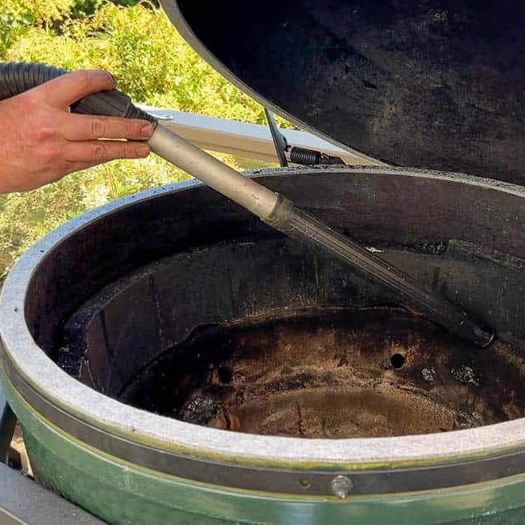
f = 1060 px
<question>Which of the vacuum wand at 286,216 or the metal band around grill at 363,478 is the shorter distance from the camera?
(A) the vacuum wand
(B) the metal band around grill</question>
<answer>B</answer>
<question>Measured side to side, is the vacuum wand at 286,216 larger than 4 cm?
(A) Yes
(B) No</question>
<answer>B</answer>
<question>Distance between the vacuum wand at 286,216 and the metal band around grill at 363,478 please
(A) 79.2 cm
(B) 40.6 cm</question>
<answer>B</answer>
